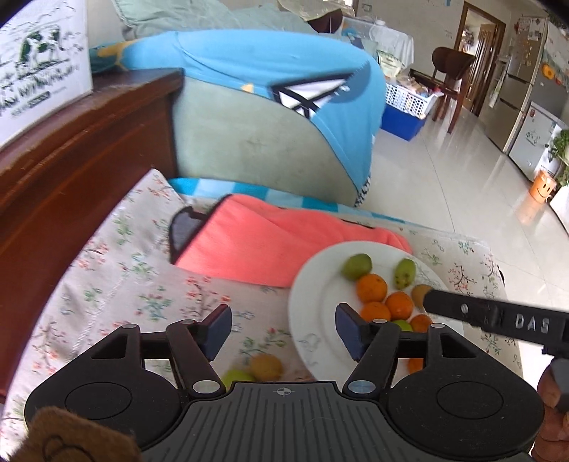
How do the surface at (195, 36) and the surface at (452, 206) compare, which is closer to the camera? Tell me briefly.
Looks like the surface at (195, 36).
What's the depth of the surface at (391, 130) in this frame (inches)? Tell me briefly.
Depth: 61.4 inches.
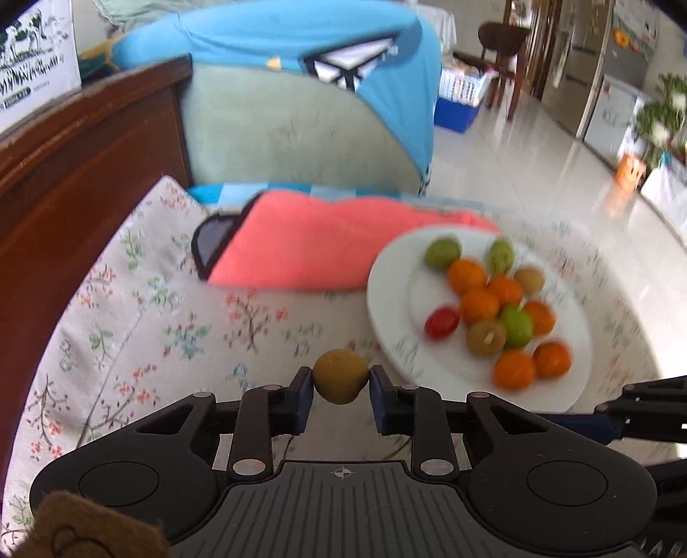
How do the surface at (245, 216) and the surface at (550, 378) compare, which is closer to the camera? Tell me briefly.
Looks like the surface at (550, 378).
What's the depth of the surface at (97, 196) in this frame (inches)? Tell me briefly.
Depth: 8.5 inches.
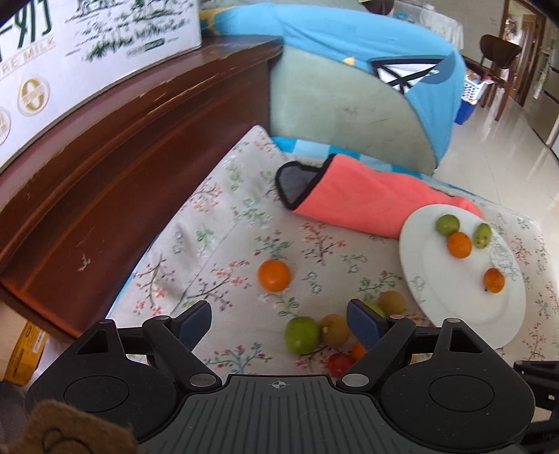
How do the surface at (200, 52) and the surface at (435, 208) compare, which is closer to the camera? Tell me briefly.
Looks like the surface at (200, 52).
What's the depth of the surface at (443, 51) in this frame (inches)? Tell me briefly.
Depth: 9.5 inches.
